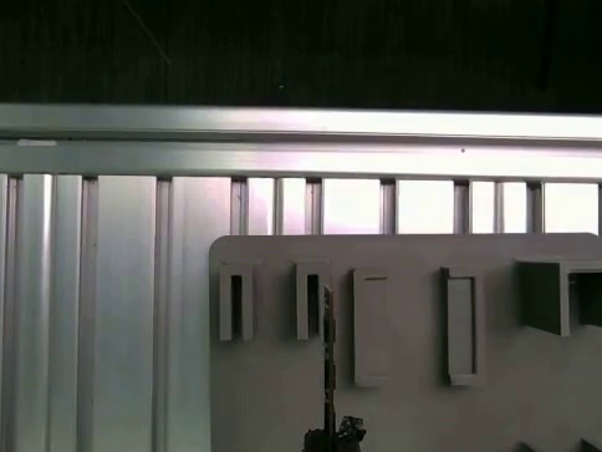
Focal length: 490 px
[request] Any idea how far the counter @ column 51, row 349 is from the point at column 366, row 354? Measure in millimeters.
[reply] 163 mm
[request] Find the distance between the grey holder @ column 423, row 436 and the camera. Measure in millimeters.
[reply] 251 mm
[request] Which is closer: the point at column 453, row 381, the point at column 284, row 96?
[reply] The point at column 453, row 381
[request] How far off is the counter @ column 51, row 349 from whoever took this picture? Measure in millimeters.
[reply] 253 mm
[request] What's the range from the camera to the point at column 366, row 354? Measure in millimeters.
[reply] 243 mm
[request] How far back is the point at column 407, row 37 relative to the point at column 361, row 120, as seen by the camera? Measure in millimeters.
[reply] 829 mm
[request] distance camera the point at column 183, row 32
Measure in millimeters.
[reply] 1081 mm
